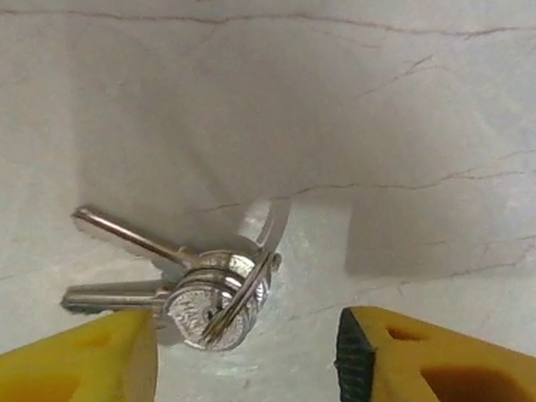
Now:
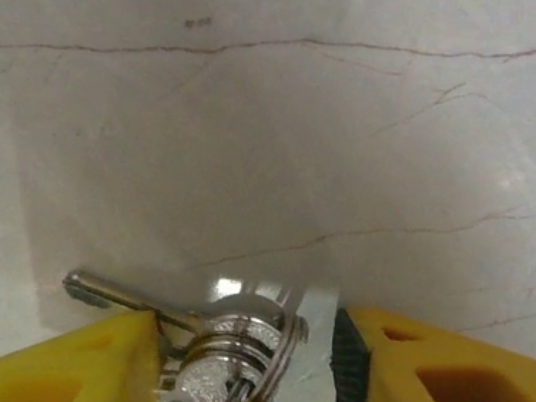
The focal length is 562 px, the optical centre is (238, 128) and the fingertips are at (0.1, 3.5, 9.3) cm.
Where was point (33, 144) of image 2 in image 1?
[62, 98]
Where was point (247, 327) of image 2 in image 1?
[230, 263]
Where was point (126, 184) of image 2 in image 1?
[139, 135]
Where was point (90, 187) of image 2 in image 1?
[108, 137]
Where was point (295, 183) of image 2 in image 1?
[284, 140]
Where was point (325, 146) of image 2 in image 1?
[311, 108]
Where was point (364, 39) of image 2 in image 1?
[346, 15]
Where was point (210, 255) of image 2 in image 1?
[208, 202]
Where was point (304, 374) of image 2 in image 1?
[287, 315]
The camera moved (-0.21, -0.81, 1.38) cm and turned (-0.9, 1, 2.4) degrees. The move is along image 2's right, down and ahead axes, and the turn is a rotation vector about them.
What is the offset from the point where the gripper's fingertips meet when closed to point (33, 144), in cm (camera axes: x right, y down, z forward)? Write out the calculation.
Same point in image 1: (62, 98)
Lens distortion: small
Without the rotation = (62, 98) rotated by (0.9, -1, -2.4) degrees = (50, 97)
Shift in y = 97 − 144 = -47 px
Pixels from centre = 97 − 128 = -31 px
Depth = (focal length × move down − pixels from centre × move ahead) ÷ shift = (562 × (-0.81) − (-31) × 1.38) ÷ (-47) = (-455.22 − (-42.78)) ÷ (-47) = -412.44 ÷ (-47) = 8.8 cm
Right of the camera = (x − centre x) × depth ÷ focal length = (33 − 238) × 8.8 ÷ 562 = -3.2 cm
Down from the camera = (y − centre y) × depth ÷ focal length = (144 − 128) × 8.8 ÷ 562 = 0.3 cm
Offset = (right, down, depth) − fingertips = (-3.2, 0.3, 8.8) − (0.1, 3.5, 9.3) = (-3.3, -3.2, -0.5) cm
Between the fingers? no
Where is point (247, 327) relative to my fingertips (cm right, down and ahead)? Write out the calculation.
Same point in image 1: (230, 263)
Lens distortion: small
Without the rotation = (230, 263) rotated by (0.9, -1, -2.4) degrees = (226, 254)
Shift in y = 254 − 327 = -73 px
Pixels from centre = 254 − 128 = 126 px
Depth = (focal length × move down − pixels from centre × move ahead) ÷ shift = (562 × (-0.81) − 126 × 1.38) ÷ (-73) = (-455.22 − 173.88) ÷ (-73) = -629.1 ÷ (-73) = 8.6 cm
Right of the camera = (x − centre x) × depth ÷ focal length = (247 − 238) × 8.6 ÷ 562 = 0.1 cm
Down from the camera = (y − centre y) × depth ÷ focal length = (327 − 128) × 8.6 ÷ 562 = 3.0 cm
Offset = (right, down, depth) − fingertips = (0.1, 3.0, 8.6) − (0.1, 3.5, 9.3) = (0.0, -0.5, -0.7) cm
Between the fingers? yes
